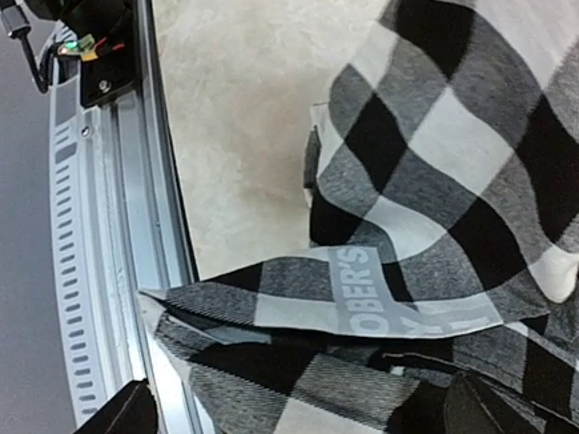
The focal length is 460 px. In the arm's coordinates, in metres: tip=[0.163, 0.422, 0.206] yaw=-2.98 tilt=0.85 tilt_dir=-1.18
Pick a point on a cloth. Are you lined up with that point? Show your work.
Cloth: pixel (526, 39)
Going straight down, the gripper lands at: (349, 381)
Offset right in the image ≈ 0.070 m
Offset up in the image ≈ 0.096 m
Image right, in the arm's axes = (cos(yaw), sin(yaw)) = (cos(-2.98), sin(-2.98)) = (-0.987, -0.161)
Image up, in the arm's axes = (-sin(yaw), cos(yaw)) = (0.161, -0.987)
Move = offset right * image right + offset up * image up = 0.070 * (-0.987, -0.161) + 0.096 * (0.161, -0.987) = (-0.054, -0.106) m
New position = tip + move = (0.163, 0.422) + (-0.054, -0.106) = (0.109, 0.316) m
Distance to move = sqrt((-0.054)^2 + (-0.106)^2) = 0.119 m
Lined up (within 0.02 m)? 0.119 >= 0.02, so no
